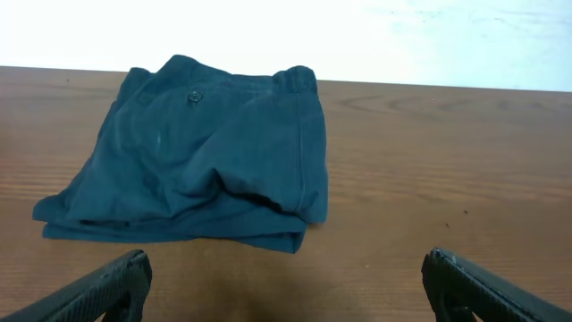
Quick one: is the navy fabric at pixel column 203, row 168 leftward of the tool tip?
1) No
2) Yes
2
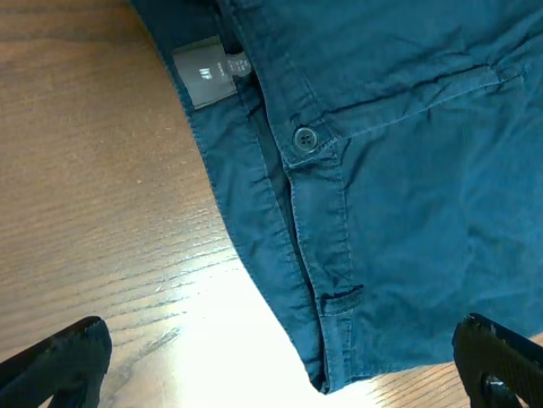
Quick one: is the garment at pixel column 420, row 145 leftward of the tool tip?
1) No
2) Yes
1
